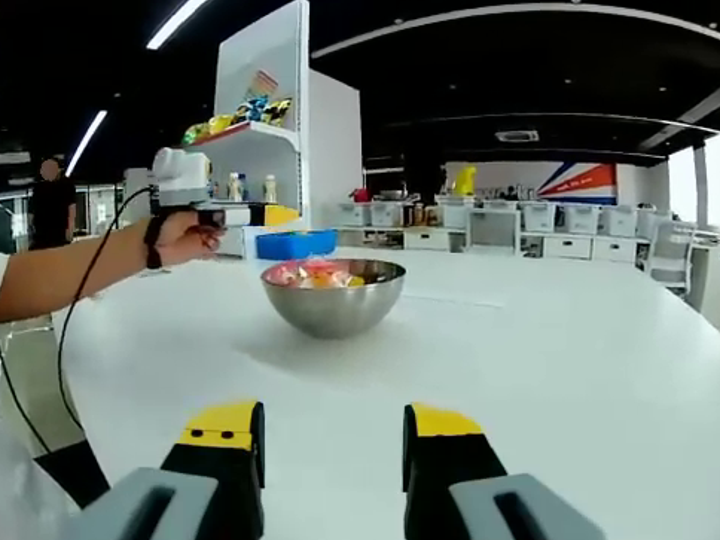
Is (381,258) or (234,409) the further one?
(381,258)

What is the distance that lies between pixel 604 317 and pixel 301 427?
509 mm

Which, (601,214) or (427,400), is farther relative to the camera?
(601,214)

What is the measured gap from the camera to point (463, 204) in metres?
2.337

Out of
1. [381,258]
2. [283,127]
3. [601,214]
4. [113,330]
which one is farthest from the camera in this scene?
[601,214]

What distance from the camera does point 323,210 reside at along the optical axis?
10.797 feet

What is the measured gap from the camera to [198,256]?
16.03 inches

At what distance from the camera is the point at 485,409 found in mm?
248

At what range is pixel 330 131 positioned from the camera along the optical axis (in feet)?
10.745

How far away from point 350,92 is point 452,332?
387.0cm

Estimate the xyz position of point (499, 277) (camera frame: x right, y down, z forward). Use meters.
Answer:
(0.365, 0.022, 0.767)

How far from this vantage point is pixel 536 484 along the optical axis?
0.180 ft

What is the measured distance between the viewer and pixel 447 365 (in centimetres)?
34.0

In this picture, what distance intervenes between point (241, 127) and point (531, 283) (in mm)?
1123

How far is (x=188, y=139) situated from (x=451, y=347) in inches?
63.27

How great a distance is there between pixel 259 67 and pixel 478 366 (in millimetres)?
1699

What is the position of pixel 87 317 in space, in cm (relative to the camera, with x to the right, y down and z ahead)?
(-53.1, 10.3, 43.7)

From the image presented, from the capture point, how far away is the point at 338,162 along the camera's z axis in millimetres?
3432

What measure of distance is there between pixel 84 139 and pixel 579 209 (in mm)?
6751

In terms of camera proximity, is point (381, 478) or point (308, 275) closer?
point (381, 478)

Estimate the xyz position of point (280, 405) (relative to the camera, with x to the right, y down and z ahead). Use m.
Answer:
(-0.072, 0.127, 0.267)

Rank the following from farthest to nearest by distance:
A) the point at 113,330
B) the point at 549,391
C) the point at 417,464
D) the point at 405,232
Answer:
the point at 405,232 → the point at 113,330 → the point at 549,391 → the point at 417,464

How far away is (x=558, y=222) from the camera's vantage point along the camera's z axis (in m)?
2.051
